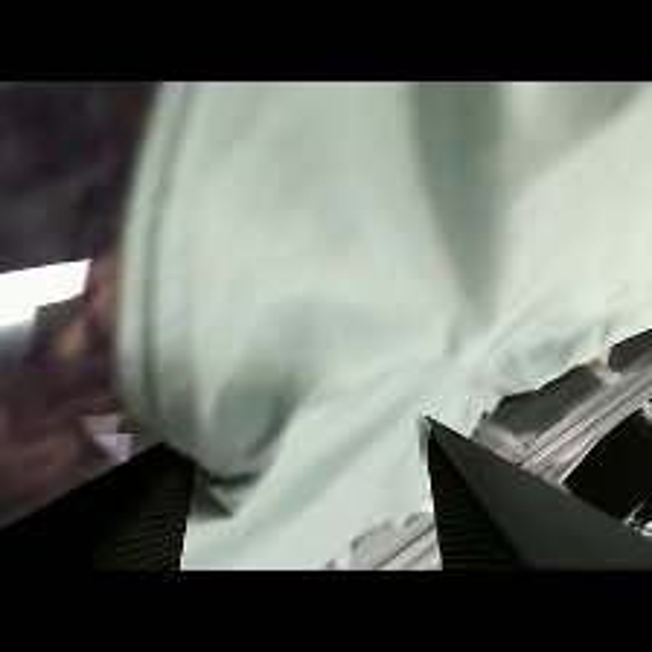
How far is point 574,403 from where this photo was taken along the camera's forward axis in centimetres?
54.2

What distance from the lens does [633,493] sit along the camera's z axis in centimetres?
73.6

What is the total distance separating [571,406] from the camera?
1.776ft

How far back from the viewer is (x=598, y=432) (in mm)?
654

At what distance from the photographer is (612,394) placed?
595 millimetres

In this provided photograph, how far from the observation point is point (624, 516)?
2.442 feet

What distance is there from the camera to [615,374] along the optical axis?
1.858ft

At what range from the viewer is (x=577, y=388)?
528mm

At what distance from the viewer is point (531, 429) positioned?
51.6 centimetres
